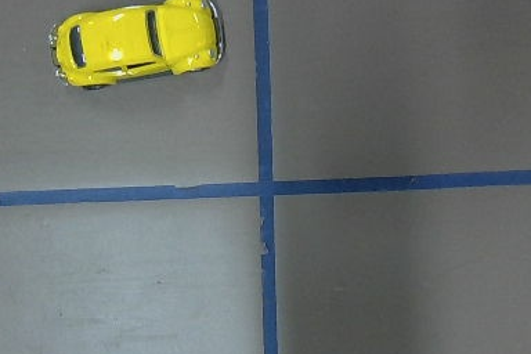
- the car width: 4.3 cm
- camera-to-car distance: 40.4 cm
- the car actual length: 11.2 cm
